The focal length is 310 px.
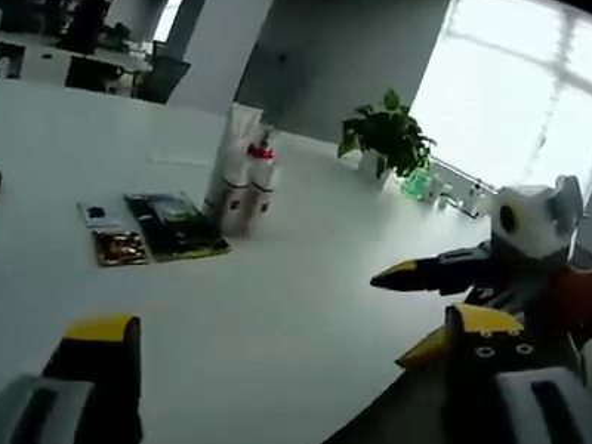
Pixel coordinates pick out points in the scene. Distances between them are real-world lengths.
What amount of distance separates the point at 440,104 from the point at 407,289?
2600mm

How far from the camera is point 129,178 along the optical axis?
1.577 feet

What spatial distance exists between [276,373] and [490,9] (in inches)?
121.22

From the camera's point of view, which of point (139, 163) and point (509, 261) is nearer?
point (509, 261)

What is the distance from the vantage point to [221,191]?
43.5 centimetres

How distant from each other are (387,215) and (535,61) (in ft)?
7.344

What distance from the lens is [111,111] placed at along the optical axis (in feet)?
2.509

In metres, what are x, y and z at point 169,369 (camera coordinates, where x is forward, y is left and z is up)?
(0.230, 0.105, -0.129)

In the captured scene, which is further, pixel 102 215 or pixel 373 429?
pixel 102 215

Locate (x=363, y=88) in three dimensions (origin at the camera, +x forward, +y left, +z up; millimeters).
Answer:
(2785, -665, 1283)

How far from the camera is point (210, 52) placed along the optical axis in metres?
2.655

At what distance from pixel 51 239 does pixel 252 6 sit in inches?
125.06

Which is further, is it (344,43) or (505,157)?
(344,43)

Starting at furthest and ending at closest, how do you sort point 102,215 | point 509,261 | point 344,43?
point 344,43, point 102,215, point 509,261

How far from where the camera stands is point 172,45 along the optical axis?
105.35 inches

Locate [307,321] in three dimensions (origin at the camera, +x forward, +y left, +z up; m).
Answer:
(0.358, -0.013, -0.119)

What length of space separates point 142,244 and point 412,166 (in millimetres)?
1064

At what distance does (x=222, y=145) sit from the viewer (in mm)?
421

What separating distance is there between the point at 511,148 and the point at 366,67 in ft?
5.225

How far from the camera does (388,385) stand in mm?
300

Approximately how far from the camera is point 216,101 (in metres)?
3.034

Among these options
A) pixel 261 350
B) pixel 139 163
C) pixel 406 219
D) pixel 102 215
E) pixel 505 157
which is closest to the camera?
pixel 261 350

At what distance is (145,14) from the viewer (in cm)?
405.1
